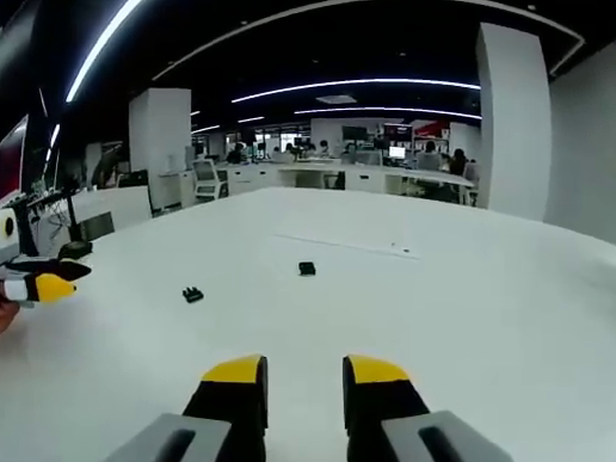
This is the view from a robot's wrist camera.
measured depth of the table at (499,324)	21.4 centimeters
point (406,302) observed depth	27.5 centimeters
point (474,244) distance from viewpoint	47.9 centimeters
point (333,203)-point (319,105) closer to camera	point (333,203)
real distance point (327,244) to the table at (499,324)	32.4 centimeters
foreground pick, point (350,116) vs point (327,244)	point (327,244)
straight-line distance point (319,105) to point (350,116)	75.0 centimeters
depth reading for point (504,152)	198.3 centimeters
